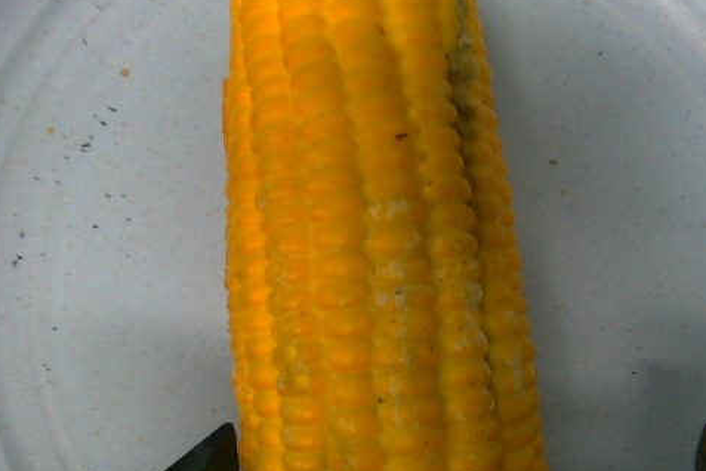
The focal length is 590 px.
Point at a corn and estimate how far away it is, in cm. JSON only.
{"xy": [392, 453], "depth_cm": 7.4}
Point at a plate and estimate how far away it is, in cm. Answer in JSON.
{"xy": [688, 91], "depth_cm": 12.2}
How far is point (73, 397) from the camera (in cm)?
12.2
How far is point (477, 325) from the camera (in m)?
0.079
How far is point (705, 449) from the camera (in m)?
0.099
